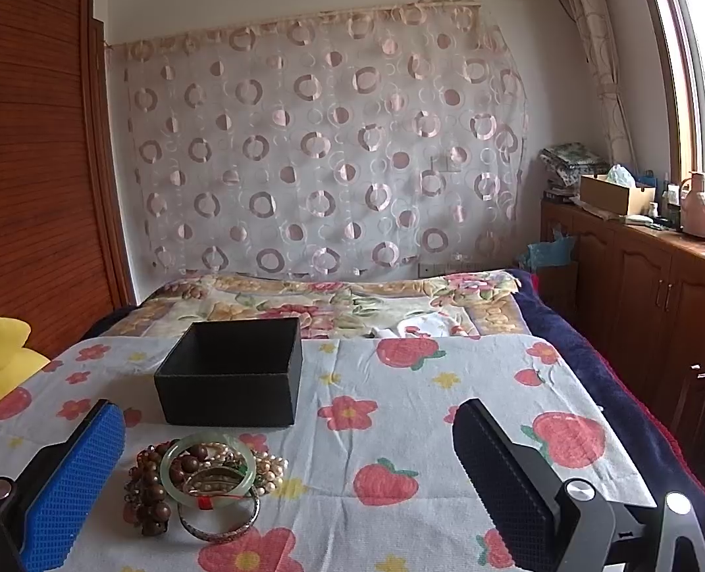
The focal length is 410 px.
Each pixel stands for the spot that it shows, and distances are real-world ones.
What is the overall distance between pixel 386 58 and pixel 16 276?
197.5cm

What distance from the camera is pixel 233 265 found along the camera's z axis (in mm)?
2292

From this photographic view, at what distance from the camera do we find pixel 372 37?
1898mm

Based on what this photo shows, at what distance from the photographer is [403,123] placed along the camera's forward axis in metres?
2.045

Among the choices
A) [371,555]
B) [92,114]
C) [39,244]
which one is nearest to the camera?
[371,555]

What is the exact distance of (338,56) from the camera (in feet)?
6.343

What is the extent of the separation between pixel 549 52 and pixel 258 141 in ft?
5.914

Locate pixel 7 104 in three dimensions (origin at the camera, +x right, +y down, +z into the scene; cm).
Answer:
(-92.4, -52.2, 73.0)

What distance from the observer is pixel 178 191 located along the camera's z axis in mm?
2151

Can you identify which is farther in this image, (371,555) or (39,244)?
(39,244)

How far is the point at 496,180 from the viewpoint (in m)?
2.106

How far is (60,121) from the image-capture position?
981 mm

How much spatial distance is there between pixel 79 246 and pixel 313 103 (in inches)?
55.75

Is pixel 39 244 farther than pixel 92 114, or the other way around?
pixel 92 114

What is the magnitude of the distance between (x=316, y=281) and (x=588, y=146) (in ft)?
6.097

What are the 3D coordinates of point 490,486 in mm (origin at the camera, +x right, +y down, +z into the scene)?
(35, 48, 86)

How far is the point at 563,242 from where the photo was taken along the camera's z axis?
1.791 metres
